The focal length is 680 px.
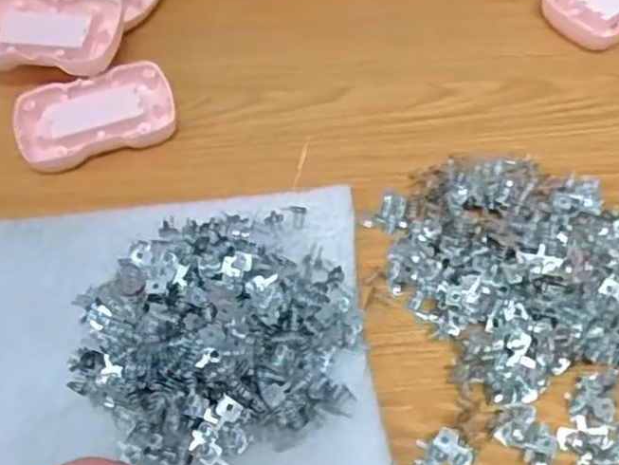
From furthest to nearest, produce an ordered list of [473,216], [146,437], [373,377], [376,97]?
1. [376,97]
2. [473,216]
3. [373,377]
4. [146,437]

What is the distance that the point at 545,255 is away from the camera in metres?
0.327

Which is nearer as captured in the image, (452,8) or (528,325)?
(528,325)

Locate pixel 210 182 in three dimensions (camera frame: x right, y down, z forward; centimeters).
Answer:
(-5.5, -2.8, 38.5)

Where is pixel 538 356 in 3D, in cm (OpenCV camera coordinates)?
(10.4, 5.6, 31.2)

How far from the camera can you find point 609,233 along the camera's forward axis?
1.127 ft

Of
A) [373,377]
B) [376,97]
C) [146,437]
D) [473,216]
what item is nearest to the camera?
[146,437]

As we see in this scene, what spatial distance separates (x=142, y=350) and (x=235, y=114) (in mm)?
167

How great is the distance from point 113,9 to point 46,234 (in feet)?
0.483

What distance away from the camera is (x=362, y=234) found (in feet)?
1.169

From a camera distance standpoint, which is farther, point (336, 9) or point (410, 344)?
point (336, 9)

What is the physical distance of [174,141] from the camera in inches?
15.61

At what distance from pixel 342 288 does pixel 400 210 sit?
2.44 inches

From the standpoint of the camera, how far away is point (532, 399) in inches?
12.20

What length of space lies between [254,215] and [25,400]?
0.141m

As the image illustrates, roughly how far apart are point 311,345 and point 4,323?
152 mm

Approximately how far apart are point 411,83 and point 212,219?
0.507 ft

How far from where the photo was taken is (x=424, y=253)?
344 millimetres

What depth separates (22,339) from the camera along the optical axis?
323 mm

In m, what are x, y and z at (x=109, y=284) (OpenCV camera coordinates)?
(-0.098, 0.025, 0.331)

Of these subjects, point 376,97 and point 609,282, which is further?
point 376,97

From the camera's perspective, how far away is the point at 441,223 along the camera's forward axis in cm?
35.3

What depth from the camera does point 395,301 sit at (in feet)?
1.117
